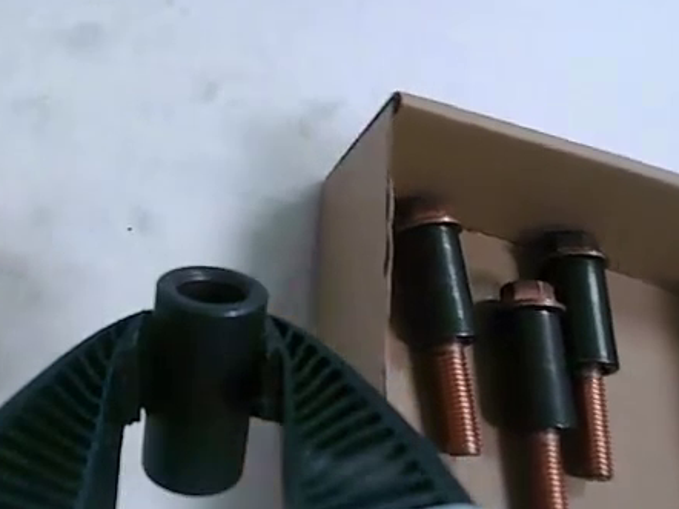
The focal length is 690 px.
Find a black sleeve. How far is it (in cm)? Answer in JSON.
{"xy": [202, 399], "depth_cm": 12.2}
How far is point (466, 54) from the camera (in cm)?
27.4
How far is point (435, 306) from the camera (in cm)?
20.0
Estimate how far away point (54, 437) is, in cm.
9.7
